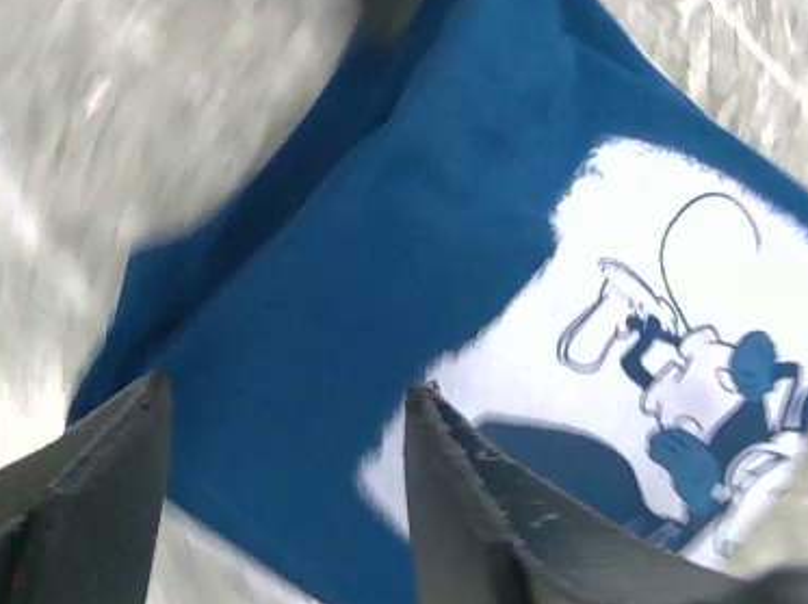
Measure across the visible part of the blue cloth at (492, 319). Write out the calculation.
Real size ~ 21.8 cm
Opposite edges: (265, 562), (692, 107)
Apparent size = sqrt((692 - 265)**2 + (562 - 107)**2) = 624 px
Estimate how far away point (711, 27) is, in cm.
34.1
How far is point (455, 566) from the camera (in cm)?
9.3
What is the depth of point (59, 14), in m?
0.29
